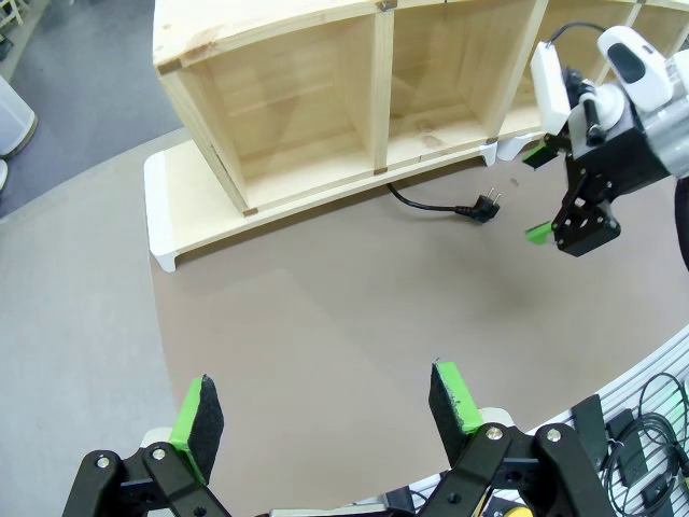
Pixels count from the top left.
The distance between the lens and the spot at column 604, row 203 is 0.280 m.
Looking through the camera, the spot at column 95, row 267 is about 1.307 m away.
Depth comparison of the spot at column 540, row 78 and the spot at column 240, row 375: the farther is the spot at column 240, row 375.
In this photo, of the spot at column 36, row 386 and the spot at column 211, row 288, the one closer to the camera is the spot at column 211, row 288.
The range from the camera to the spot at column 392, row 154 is 0.541 m.
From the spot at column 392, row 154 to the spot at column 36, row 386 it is 1.561 m.
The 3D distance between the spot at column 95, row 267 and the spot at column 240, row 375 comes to 1.154 m.
